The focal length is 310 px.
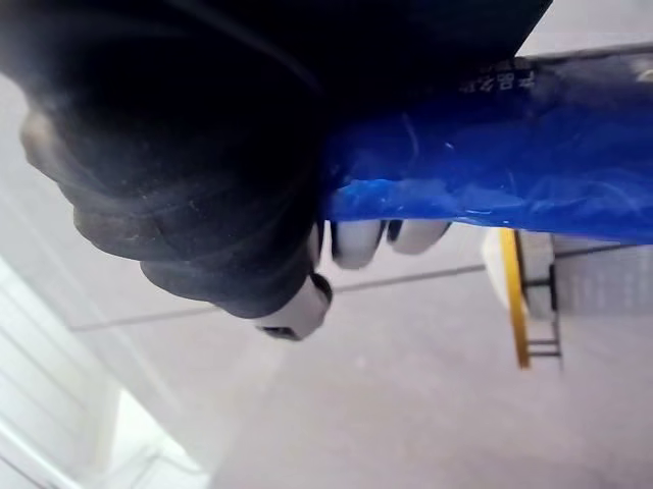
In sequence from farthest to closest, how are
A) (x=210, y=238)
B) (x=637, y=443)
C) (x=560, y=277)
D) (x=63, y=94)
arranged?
1. (x=637, y=443)
2. (x=560, y=277)
3. (x=210, y=238)
4. (x=63, y=94)

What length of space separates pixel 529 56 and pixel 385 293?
0.47 m

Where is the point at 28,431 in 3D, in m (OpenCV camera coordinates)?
(-1.265, 0.763, 1.311)

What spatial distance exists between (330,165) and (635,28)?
1.303 ft

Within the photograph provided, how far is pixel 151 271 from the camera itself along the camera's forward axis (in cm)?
7.7

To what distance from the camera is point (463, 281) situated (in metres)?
0.47

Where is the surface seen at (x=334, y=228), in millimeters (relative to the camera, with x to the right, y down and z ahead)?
(5, -9, 102)

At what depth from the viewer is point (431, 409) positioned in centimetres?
63.9

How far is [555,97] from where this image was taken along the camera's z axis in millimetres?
67

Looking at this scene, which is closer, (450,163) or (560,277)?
(450,163)

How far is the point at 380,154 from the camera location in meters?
0.08

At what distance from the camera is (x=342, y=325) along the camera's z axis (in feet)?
1.94

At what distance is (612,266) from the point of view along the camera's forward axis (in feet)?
1.32

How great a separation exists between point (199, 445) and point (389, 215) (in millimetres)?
1333

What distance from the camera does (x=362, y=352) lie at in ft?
2.01

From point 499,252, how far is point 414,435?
568mm

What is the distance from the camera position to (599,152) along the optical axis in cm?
6.5

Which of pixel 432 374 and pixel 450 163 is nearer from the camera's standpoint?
pixel 450 163

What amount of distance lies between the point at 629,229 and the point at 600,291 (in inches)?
19.27

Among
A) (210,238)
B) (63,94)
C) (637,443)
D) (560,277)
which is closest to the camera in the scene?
(63,94)

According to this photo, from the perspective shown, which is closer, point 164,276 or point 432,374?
point 164,276

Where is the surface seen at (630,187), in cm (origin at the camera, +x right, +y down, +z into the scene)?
(6.6, -1.5, 6.4)

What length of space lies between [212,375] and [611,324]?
85.2 centimetres
